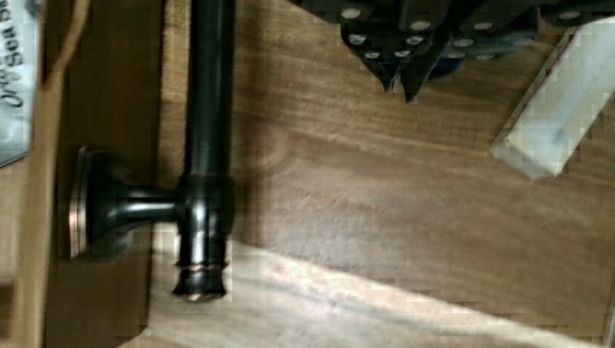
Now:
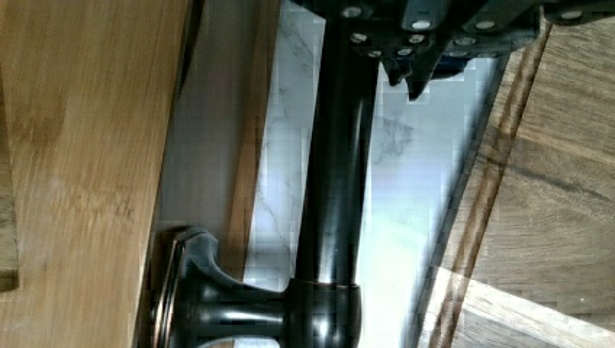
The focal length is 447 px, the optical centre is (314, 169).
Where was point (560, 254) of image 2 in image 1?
hidden
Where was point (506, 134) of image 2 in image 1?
hidden
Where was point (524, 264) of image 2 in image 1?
hidden
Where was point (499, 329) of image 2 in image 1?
hidden
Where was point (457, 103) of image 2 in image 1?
hidden
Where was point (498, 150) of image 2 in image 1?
hidden
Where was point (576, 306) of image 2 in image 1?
hidden
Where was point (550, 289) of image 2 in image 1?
hidden
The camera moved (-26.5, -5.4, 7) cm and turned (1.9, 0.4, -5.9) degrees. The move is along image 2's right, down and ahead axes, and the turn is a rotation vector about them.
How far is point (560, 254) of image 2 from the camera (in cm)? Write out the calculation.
In image 1: hidden, so can't triangulate
Depth by eye ~ 21.0 cm
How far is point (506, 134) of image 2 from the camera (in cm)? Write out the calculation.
In image 1: hidden, so can't triangulate
Depth by eye ~ 22.1 cm
